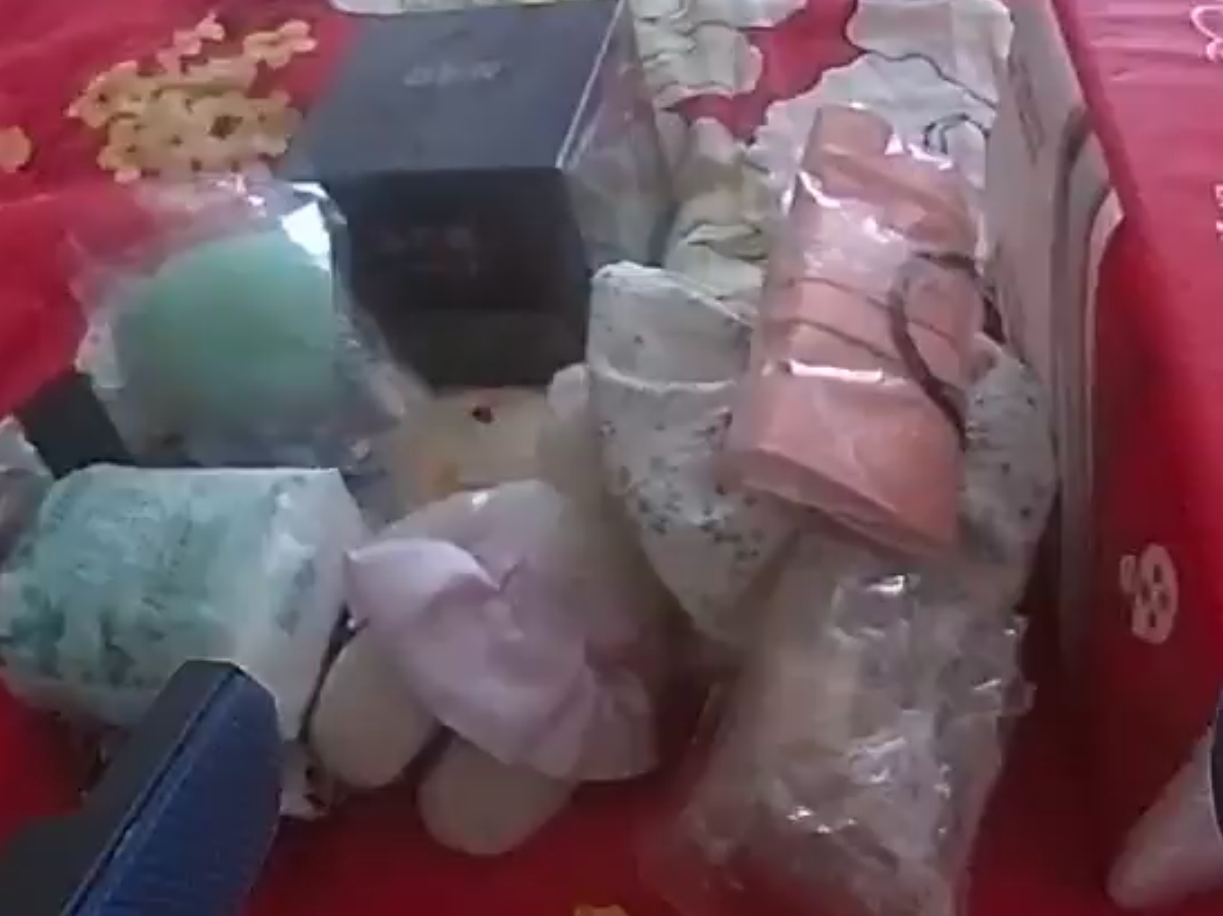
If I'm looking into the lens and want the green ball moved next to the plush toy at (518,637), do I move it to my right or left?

left

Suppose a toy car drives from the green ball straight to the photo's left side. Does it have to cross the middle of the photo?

no

